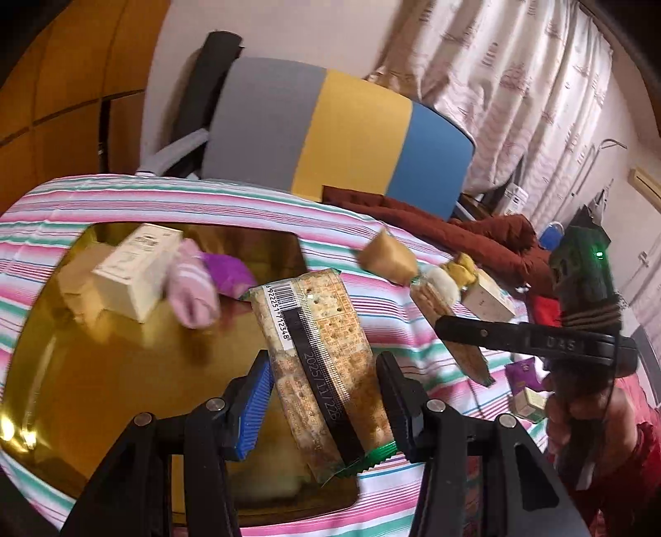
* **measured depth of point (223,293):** 23 cm
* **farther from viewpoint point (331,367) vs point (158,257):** Point (158,257)
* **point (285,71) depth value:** 68 cm
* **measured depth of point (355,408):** 10 cm
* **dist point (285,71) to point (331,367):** 103 cm
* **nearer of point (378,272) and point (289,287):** Point (289,287)
